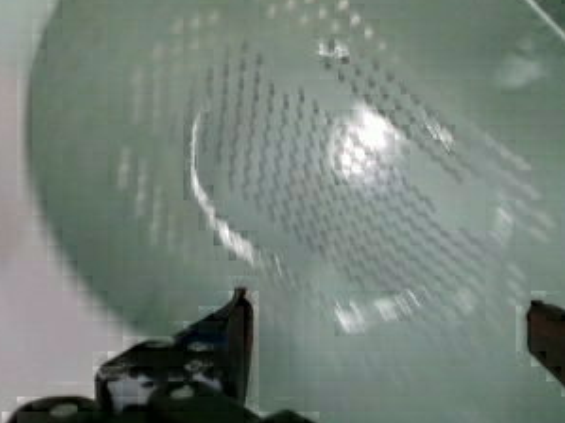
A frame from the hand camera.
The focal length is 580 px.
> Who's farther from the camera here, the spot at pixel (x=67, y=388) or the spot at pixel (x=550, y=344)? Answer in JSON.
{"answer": "spot at pixel (x=67, y=388)"}
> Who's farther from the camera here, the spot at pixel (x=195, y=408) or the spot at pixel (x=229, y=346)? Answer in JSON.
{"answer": "spot at pixel (x=229, y=346)"}
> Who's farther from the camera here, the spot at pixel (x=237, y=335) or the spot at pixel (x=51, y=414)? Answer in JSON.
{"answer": "spot at pixel (x=237, y=335)"}
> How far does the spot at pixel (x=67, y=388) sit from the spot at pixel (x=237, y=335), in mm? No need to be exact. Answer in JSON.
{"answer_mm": 168}
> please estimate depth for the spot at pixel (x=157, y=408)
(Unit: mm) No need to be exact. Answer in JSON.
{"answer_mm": 100}
